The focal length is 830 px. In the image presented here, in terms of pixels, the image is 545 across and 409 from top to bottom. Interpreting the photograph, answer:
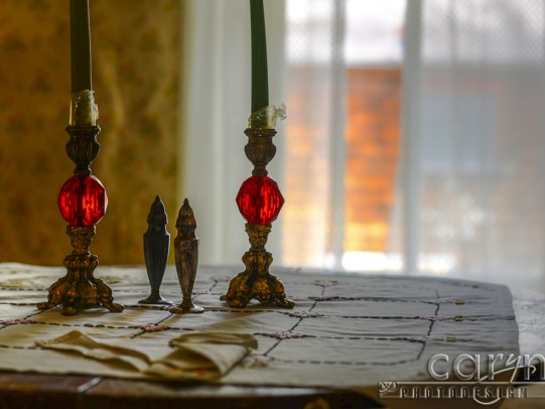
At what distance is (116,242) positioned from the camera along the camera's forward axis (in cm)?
351

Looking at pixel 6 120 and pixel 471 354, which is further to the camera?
pixel 6 120

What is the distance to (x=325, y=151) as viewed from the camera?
349cm

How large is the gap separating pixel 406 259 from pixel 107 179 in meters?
1.29

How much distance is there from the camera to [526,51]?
3.43 metres

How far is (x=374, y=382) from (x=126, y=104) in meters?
2.85

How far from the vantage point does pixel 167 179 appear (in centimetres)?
350

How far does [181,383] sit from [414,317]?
0.47 meters

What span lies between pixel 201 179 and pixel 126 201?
33cm

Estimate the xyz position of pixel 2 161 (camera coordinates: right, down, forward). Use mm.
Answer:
(-1177, -187, 3596)

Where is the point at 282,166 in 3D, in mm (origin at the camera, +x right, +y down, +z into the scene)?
(42, -158, 3468)

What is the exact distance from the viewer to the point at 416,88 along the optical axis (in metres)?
3.43

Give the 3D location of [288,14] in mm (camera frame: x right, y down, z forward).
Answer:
(67, -793, 3465)

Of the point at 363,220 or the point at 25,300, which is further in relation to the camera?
the point at 363,220

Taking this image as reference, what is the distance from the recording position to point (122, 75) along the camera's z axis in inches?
138

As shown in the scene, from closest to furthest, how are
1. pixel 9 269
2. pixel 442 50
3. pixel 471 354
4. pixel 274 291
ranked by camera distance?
pixel 471 354 < pixel 274 291 < pixel 9 269 < pixel 442 50

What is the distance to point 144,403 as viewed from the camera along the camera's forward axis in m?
0.76

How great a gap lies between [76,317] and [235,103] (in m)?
2.43

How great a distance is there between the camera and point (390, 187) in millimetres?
3584

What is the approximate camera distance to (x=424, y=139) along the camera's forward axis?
347cm

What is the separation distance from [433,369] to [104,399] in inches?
13.2

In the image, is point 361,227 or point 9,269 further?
point 361,227

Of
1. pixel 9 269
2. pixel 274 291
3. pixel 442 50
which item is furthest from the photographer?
pixel 442 50
